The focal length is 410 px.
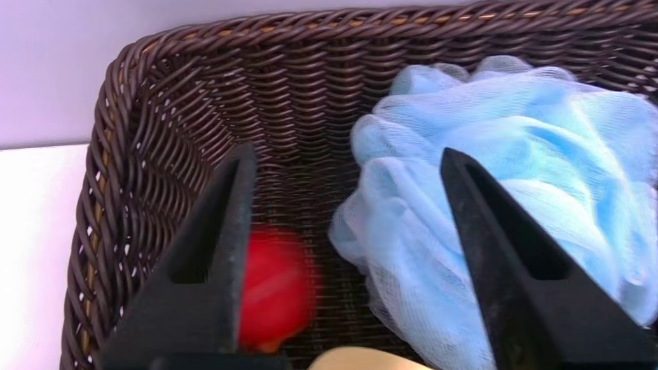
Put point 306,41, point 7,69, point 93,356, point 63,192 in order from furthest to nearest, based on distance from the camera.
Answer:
point 63,192 → point 7,69 → point 306,41 → point 93,356

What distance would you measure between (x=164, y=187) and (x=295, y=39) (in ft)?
0.318

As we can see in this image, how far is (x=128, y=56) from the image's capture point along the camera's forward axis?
188mm

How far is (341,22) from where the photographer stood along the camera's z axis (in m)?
0.191

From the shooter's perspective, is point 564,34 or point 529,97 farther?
point 564,34

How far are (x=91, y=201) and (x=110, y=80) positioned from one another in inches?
2.34

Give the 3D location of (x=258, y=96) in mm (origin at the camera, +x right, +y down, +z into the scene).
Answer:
(-39, -49, 222)

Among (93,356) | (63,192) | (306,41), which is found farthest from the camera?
(63,192)

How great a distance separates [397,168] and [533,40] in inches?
4.08

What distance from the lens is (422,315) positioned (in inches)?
6.35

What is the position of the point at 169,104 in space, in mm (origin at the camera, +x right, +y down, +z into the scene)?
(-81, -41, 202)

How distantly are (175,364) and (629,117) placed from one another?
0.605 ft

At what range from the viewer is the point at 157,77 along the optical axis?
7.56 inches

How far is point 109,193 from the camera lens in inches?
6.41

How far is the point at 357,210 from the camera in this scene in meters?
0.187

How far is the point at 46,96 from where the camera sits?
23.8cm

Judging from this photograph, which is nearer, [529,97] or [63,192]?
[529,97]

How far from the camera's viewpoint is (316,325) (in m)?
0.235

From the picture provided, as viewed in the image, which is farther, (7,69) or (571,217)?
(7,69)

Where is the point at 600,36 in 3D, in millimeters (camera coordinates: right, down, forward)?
(134, -73, 202)

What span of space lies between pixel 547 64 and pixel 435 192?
11.2 centimetres

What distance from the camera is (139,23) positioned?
19.3 cm

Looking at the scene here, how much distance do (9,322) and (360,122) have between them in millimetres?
243
